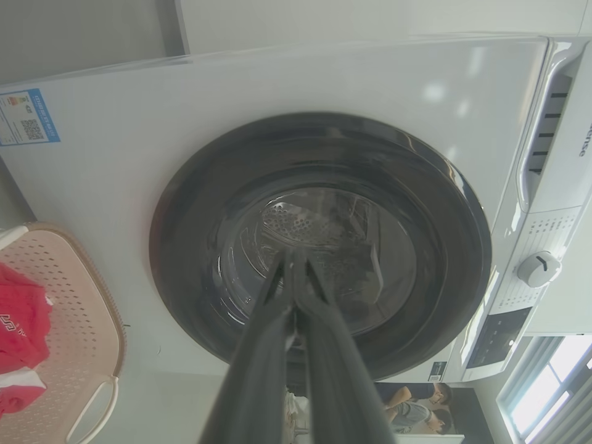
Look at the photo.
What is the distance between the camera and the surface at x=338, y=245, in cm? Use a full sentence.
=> The surface at x=338, y=245 has a depth from the camera of 48.5 centimetres.
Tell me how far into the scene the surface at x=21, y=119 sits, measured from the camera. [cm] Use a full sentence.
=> The surface at x=21, y=119 appears at a camera distance of 40.5 centimetres.
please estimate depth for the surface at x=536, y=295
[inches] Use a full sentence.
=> The camera sees the surface at x=536, y=295 at a depth of 18.9 inches.
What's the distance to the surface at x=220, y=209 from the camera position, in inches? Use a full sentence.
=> From where the picture was taken, the surface at x=220, y=209 is about 16.2 inches away.
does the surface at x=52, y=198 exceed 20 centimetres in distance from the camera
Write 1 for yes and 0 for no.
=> 1
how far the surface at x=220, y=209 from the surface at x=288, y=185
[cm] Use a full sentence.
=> Measured in 3D, the distance from the surface at x=220, y=209 to the surface at x=288, y=185 is 9.9 centimetres.
